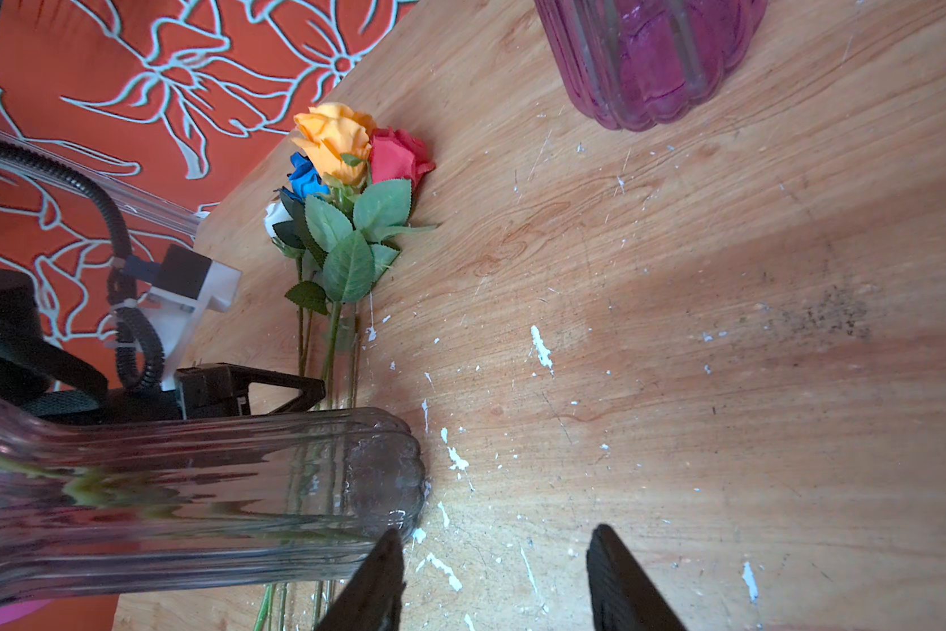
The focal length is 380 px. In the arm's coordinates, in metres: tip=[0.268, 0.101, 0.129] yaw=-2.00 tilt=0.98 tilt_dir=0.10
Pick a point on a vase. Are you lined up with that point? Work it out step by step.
Vase: at (204, 488)
Where the gripper would land if lowered vertically: (639, 505)
Error right in the image: about -0.154 m
Error up in the image: about 0.009 m
Image right, in the arm's axes = (cos(yaw), sin(yaw)) = (cos(-2.00), sin(-2.00)) = (-0.416, -0.909)
Image up, in the arm's axes = (-sin(yaw), cos(yaw)) = (0.909, -0.416)
Move = error right * image right + error up * image up = -0.154 * (-0.416, -0.909) + 0.009 * (0.909, -0.416) = (0.072, 0.136) m
Target = tip + move = (0.268, 0.101) + (0.072, 0.136) = (0.340, 0.237) m
Distance to move = sqrt(0.072^2 + 0.136^2) = 0.154 m
Lined up (within 0.02 m)? 0.154 >= 0.02, so no
